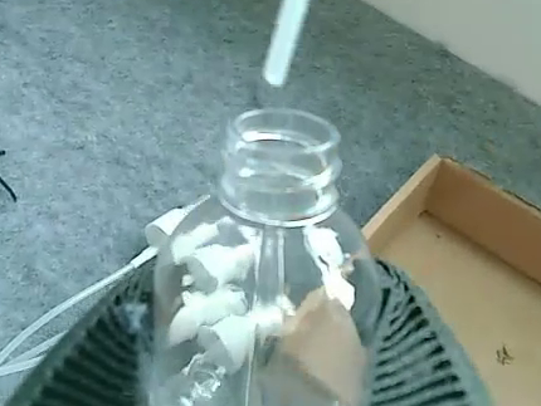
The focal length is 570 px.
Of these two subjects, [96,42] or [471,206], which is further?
[96,42]

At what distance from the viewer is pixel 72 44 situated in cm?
38.7

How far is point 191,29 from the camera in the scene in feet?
1.39

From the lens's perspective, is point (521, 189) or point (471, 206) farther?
point (521, 189)

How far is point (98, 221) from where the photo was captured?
29.0cm

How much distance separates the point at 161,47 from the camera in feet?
1.32

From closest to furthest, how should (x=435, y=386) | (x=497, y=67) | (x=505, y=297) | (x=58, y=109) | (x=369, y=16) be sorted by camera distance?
(x=435, y=386)
(x=505, y=297)
(x=58, y=109)
(x=497, y=67)
(x=369, y=16)

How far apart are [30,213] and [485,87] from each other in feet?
1.11

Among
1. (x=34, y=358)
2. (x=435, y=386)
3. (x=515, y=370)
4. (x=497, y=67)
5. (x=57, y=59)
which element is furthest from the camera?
(x=497, y=67)

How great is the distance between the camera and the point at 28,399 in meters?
0.08

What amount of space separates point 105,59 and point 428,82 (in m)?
0.24

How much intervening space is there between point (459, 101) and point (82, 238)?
0.946 feet

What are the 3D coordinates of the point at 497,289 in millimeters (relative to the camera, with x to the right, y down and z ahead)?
(121, 46, 303)

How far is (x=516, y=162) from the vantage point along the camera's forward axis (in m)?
0.38

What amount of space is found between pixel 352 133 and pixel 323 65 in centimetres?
7.7

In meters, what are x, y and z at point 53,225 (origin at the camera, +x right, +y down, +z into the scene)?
(-0.107, 0.011, 0.285)

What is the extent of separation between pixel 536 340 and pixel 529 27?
248 mm

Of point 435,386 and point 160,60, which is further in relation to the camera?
point 160,60

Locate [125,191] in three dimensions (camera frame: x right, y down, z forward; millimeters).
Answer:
(-78, -6, 307)

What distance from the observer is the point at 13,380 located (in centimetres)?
23.3

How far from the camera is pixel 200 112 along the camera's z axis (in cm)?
36.1

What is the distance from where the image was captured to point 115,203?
0.985 feet

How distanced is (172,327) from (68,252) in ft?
0.61
